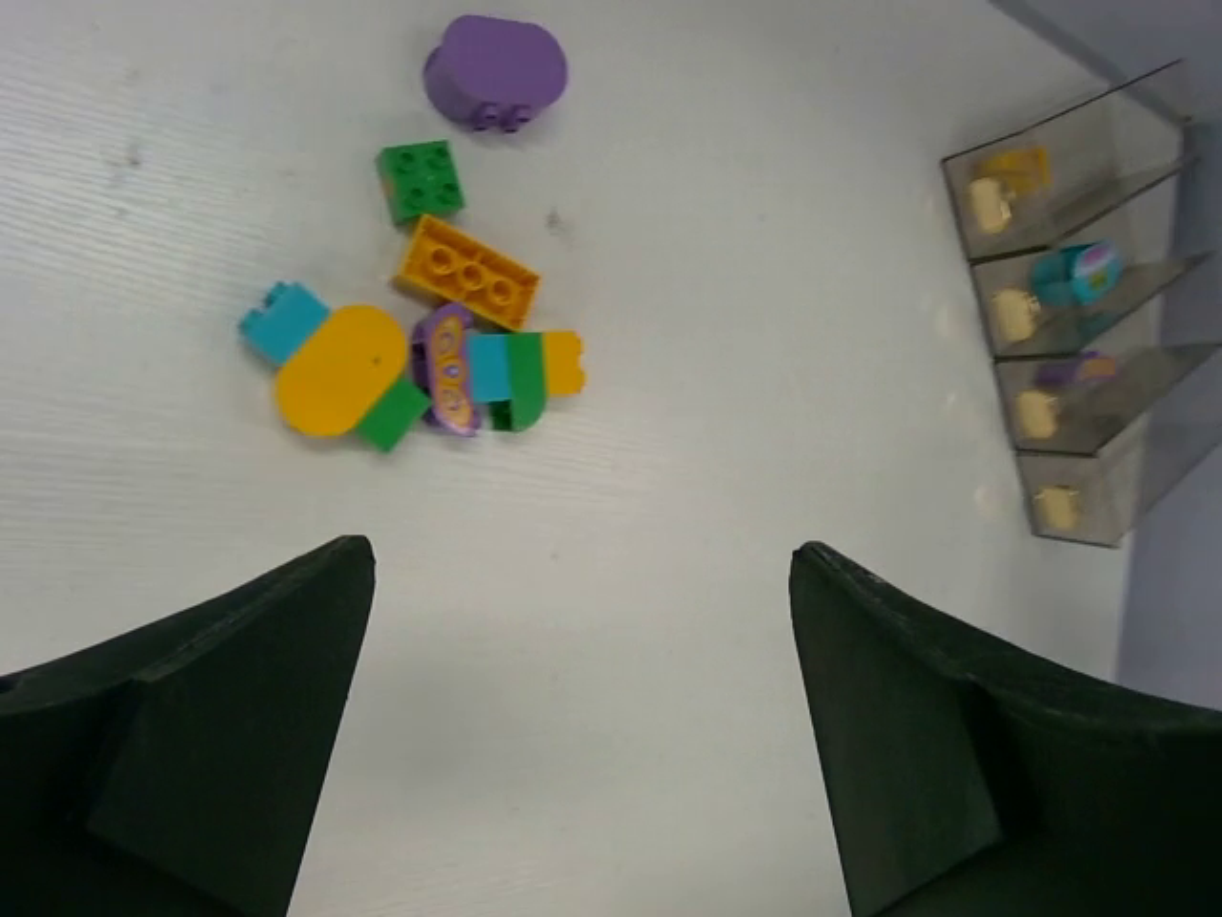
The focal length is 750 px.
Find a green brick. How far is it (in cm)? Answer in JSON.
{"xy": [417, 172], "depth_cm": 33.9}
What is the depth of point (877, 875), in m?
0.101
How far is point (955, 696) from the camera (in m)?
0.079
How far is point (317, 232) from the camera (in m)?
0.338
